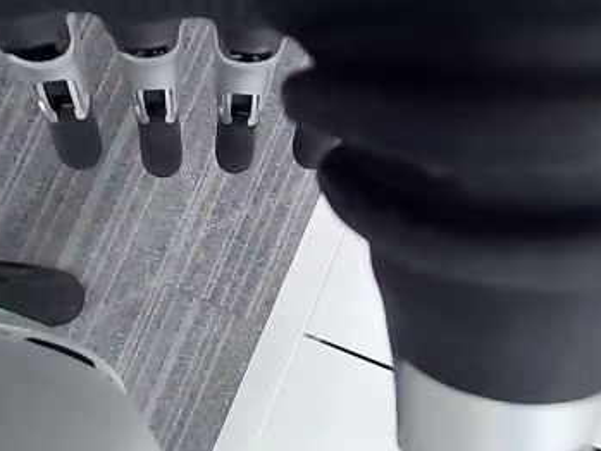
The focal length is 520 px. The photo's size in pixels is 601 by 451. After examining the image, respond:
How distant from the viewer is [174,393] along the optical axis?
1.820ft

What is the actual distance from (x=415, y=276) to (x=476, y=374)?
0.048 feet

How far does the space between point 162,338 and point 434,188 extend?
1.709 ft

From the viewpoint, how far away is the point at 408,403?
79 millimetres

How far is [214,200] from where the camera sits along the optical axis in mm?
541

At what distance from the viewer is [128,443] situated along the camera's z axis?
18.6 cm

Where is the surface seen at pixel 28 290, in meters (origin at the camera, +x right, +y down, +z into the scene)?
(-0.253, 0.059, 0.472)

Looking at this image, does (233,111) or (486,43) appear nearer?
(486,43)

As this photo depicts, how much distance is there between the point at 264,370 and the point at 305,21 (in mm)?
528

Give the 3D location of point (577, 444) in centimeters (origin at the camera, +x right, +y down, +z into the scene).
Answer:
(3.8, 3.0, 7.6)

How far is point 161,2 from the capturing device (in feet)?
0.25

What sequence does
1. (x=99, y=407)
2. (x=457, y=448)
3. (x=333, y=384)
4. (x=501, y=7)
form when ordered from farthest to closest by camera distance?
(x=333, y=384)
(x=99, y=407)
(x=457, y=448)
(x=501, y=7)

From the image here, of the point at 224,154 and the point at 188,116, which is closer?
the point at 224,154

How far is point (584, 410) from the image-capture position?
0.239 feet

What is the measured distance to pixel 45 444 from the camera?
0.449 feet

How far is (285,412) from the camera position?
0.52 meters

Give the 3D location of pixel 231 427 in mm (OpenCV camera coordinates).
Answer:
(-75, 217, 571)

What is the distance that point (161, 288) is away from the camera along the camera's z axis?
0.53m

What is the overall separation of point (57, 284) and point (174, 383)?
0.531 ft

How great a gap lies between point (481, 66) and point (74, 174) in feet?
1.63

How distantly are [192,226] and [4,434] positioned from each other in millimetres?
411

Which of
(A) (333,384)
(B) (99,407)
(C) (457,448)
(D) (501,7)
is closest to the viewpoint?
(D) (501,7)
